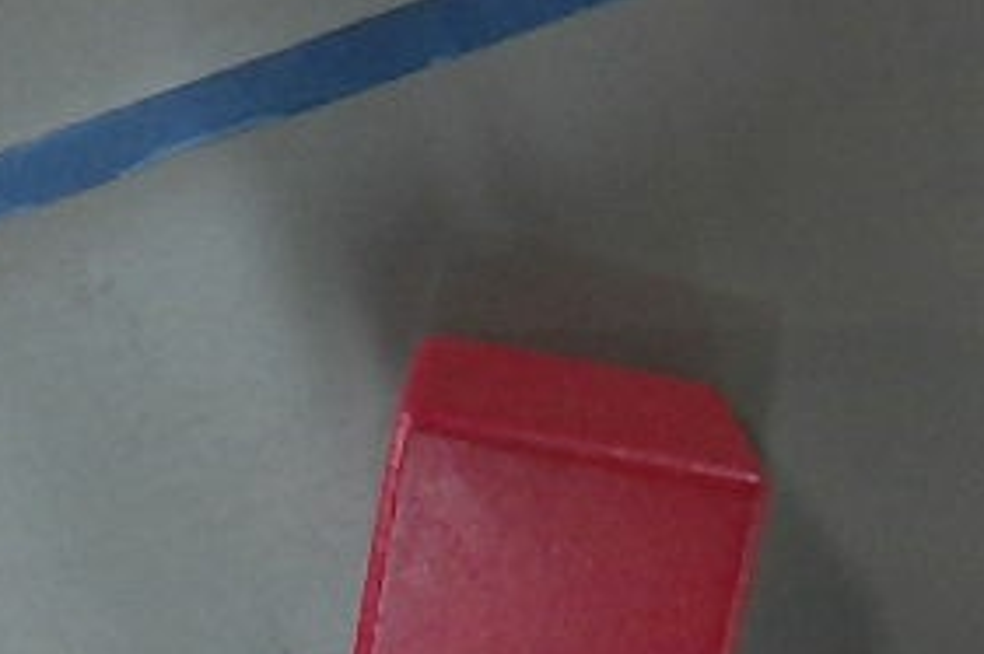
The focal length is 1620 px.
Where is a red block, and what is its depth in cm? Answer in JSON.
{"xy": [569, 505], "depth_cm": 20.7}
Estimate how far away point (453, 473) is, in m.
0.207
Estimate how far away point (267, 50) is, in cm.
24.5
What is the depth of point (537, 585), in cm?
21.0
